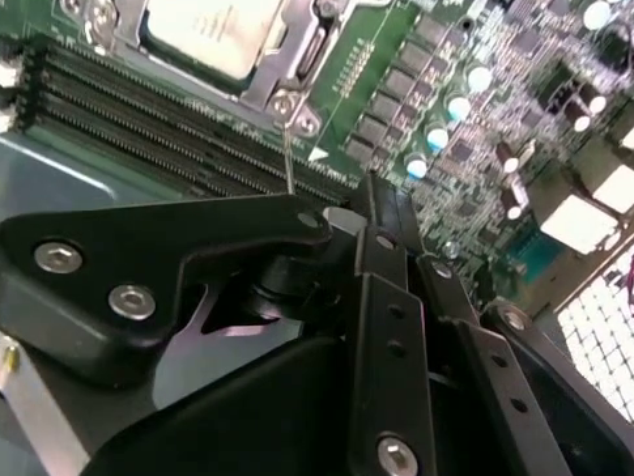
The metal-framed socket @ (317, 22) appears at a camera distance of 0.179 meters.
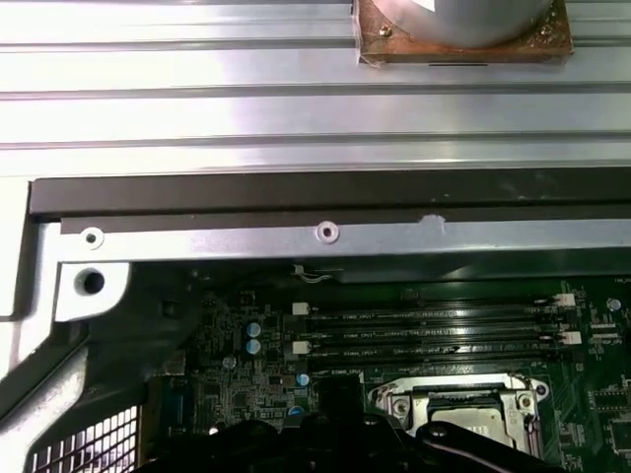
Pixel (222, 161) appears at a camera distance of 0.267 meters.
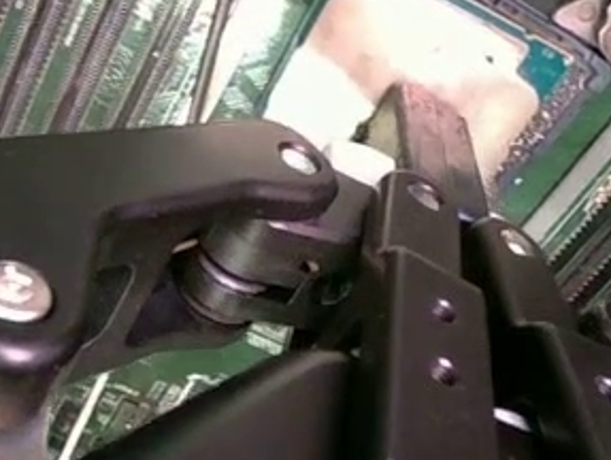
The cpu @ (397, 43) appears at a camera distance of 0.145 meters.
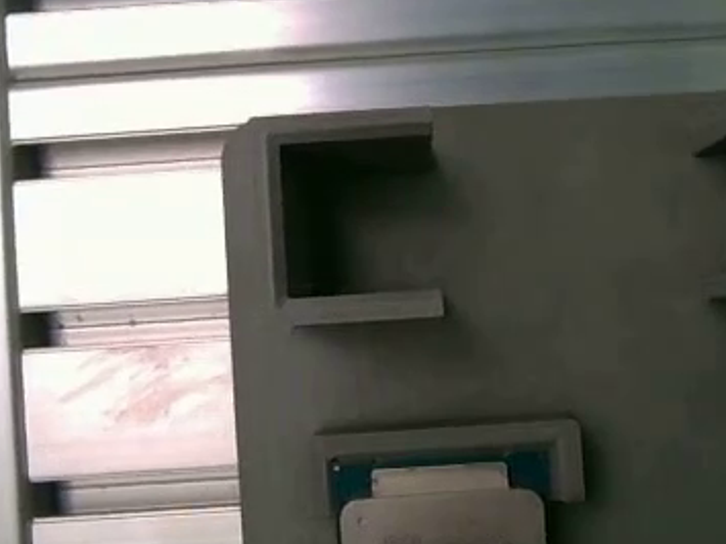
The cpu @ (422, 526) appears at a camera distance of 0.166 meters.
